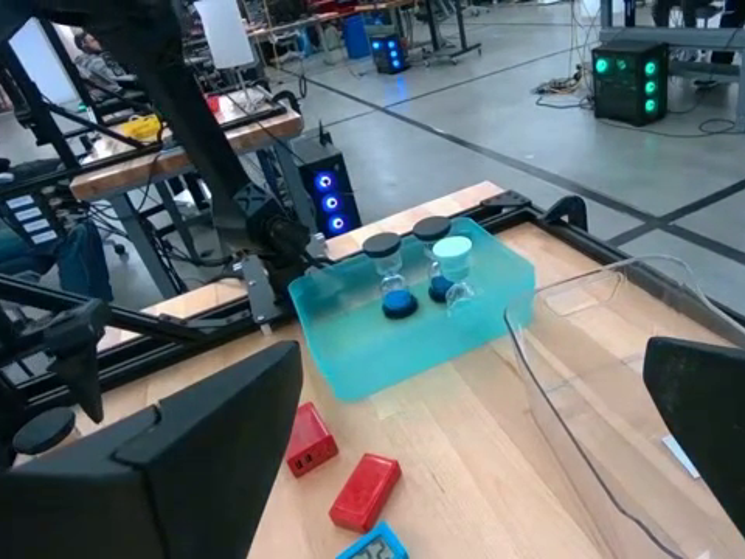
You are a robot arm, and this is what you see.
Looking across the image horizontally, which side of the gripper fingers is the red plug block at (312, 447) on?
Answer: Left.
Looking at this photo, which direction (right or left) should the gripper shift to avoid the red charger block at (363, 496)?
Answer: Right.
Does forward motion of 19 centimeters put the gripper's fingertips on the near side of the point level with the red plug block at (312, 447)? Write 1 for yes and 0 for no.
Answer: 1
